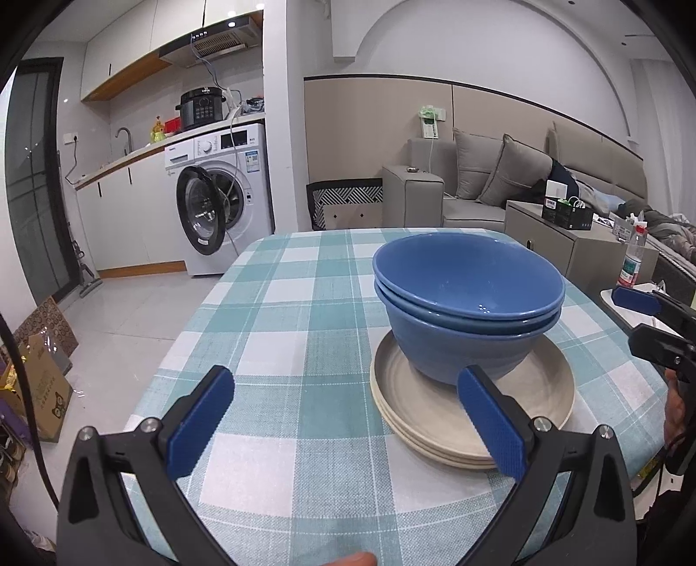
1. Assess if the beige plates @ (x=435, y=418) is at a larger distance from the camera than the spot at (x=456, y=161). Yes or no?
No.
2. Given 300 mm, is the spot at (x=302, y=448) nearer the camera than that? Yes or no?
Yes.
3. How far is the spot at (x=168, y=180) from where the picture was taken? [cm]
117.3 cm.
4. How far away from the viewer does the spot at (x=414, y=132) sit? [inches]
61.8 in.
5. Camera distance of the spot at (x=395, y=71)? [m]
1.375 m.
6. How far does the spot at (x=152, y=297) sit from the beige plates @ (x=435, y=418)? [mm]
1705 mm.
